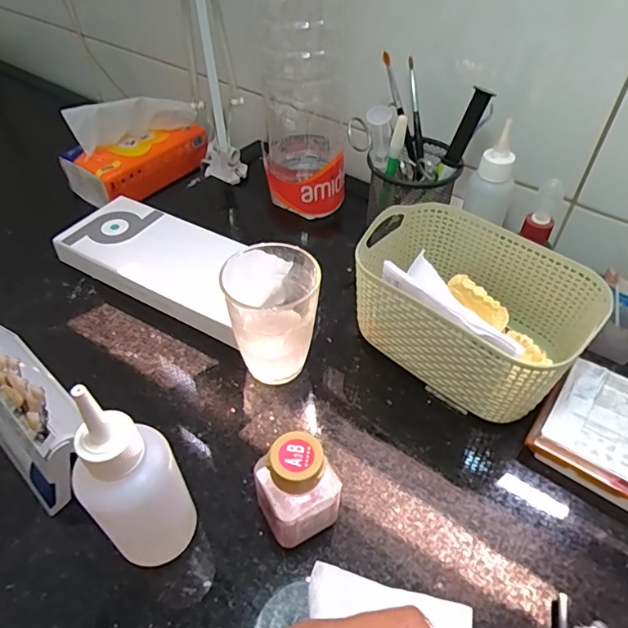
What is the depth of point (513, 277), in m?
0.34
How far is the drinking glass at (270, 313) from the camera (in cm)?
36.6
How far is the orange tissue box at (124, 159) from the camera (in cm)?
66.2
